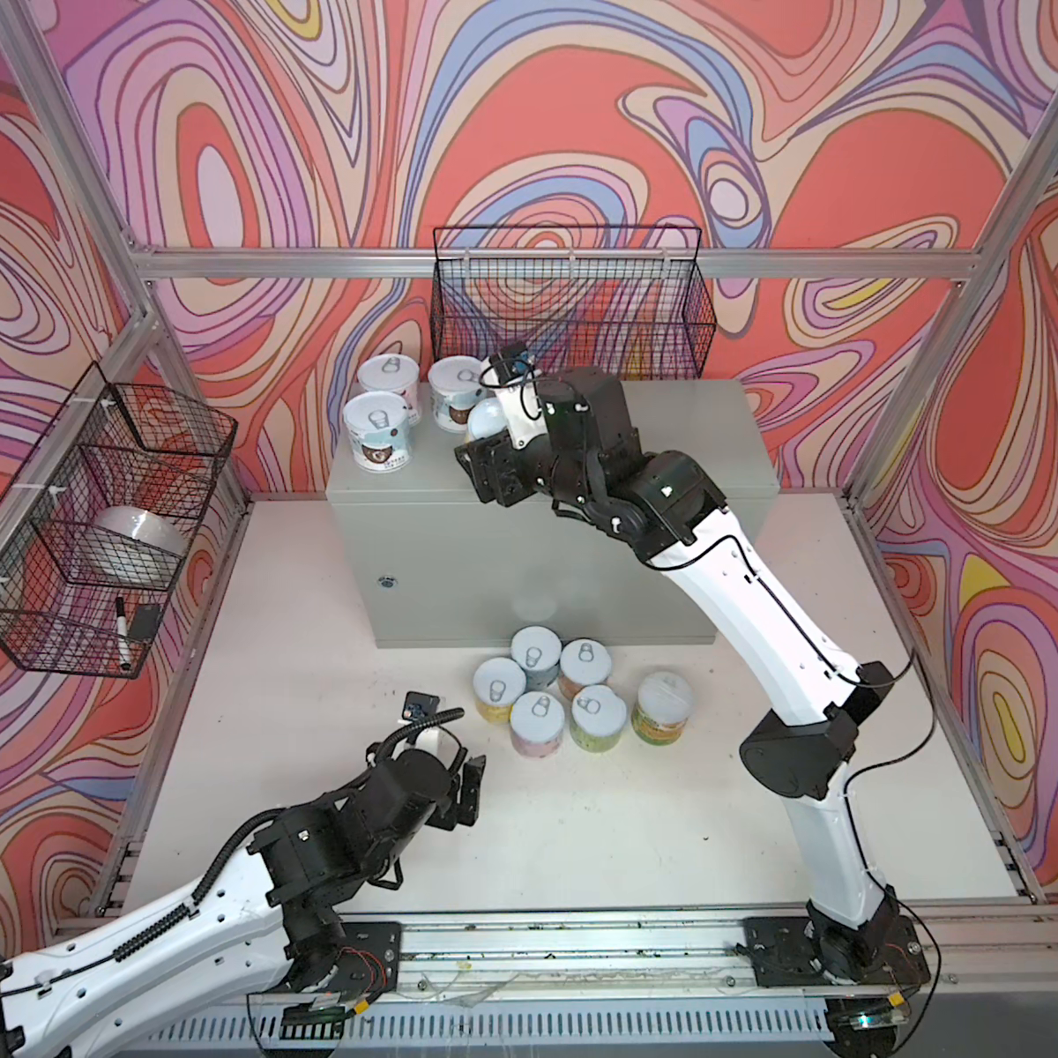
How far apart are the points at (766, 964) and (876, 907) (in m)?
0.168
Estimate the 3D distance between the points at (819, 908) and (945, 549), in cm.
63.5
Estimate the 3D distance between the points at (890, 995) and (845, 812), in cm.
31.9
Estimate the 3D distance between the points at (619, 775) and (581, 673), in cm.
14.9
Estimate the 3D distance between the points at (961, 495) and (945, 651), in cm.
24.9
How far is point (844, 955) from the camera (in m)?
0.647
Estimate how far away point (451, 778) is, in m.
0.685
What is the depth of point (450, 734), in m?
0.660
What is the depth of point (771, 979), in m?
0.732
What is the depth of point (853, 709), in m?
0.564
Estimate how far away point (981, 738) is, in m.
0.956
